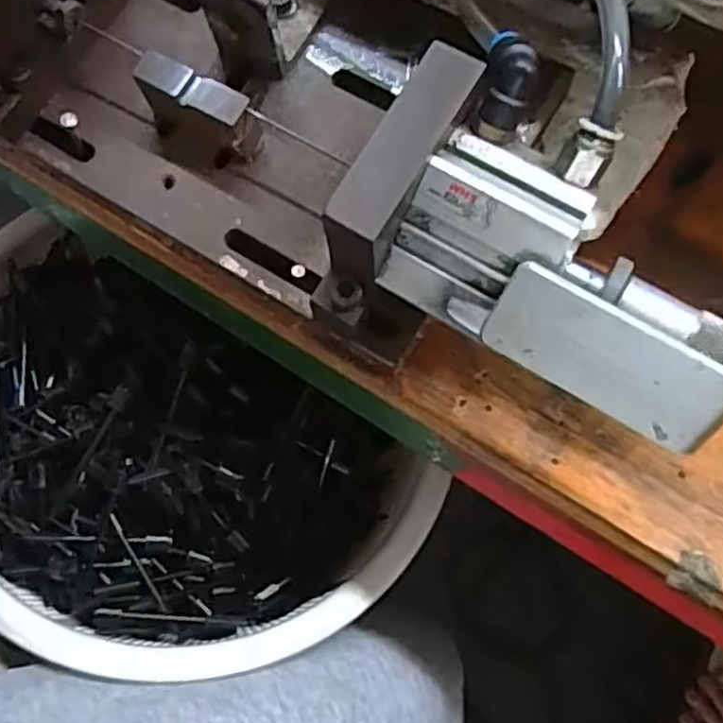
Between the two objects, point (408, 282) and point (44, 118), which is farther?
point (44, 118)

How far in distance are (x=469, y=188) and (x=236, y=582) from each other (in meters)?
0.332

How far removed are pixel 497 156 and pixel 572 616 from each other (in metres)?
0.768

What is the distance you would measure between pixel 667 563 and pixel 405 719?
0.215 m

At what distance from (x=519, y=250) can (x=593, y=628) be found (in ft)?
2.460

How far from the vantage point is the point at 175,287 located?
371 mm

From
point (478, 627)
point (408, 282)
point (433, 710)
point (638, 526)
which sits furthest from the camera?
point (478, 627)

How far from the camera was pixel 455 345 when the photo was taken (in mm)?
320

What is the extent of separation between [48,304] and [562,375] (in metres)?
0.378

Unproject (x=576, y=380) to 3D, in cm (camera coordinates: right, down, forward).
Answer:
(6.9, 0.5, 25.3)

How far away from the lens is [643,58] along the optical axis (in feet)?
1.091

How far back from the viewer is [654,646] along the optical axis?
0.849 metres

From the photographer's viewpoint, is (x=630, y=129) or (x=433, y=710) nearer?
(x=630, y=129)

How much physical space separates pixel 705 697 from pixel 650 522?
24.51 inches

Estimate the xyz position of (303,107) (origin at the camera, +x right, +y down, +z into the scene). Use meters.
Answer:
(-0.025, -0.110, 0.315)

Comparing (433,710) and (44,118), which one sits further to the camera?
(433,710)

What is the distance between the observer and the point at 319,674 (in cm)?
43.2

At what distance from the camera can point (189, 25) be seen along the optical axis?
328mm

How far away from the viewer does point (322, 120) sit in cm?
31.5

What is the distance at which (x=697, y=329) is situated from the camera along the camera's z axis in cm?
25.1

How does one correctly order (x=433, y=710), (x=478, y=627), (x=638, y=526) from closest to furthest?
(x=638, y=526) → (x=433, y=710) → (x=478, y=627)

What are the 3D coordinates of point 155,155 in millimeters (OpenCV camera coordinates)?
(-90, -90, 315)

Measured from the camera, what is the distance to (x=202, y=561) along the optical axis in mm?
466
